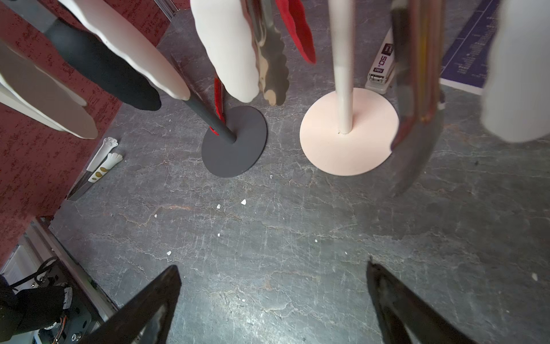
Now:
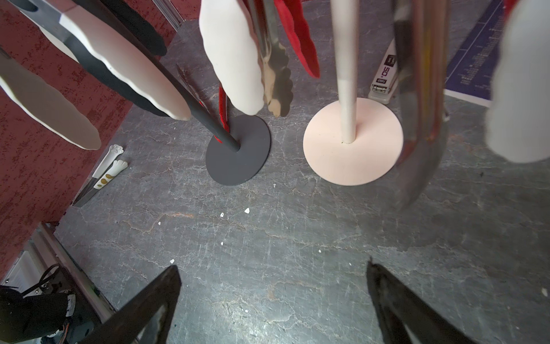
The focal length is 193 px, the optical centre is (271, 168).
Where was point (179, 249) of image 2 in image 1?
[176, 241]
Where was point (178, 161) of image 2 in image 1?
[174, 154]
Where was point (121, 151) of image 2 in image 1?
[116, 144]
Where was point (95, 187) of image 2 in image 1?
[90, 180]
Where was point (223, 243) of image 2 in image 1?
[219, 235]
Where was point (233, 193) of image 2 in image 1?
[230, 185]
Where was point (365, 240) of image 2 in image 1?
[360, 229]
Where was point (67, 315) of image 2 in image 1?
[64, 307]
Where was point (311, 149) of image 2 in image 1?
[308, 139]
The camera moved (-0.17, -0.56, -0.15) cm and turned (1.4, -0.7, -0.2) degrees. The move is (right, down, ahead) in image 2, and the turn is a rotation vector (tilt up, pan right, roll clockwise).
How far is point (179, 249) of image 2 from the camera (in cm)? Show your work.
Same point in image 1: (176, 241)
Lens distortion: small
With the camera's turn undone = (176, 241) rotated by (-1.4, 0.7, 0.2) degrees = (178, 246)
Disparity in y = 246 - 249 = -3 px, too small to triangulate
Depth by eye ≈ 33.9 cm
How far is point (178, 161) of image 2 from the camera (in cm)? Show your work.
Same point in image 1: (174, 154)
Lens distortion: small
With the camera's turn undone = (174, 154) rotated by (-1.4, 0.7, 0.2) degrees = (177, 158)
Disparity in y = 158 - 161 = -3 px, too small to triangulate
Depth by eye ≈ 42.0 cm
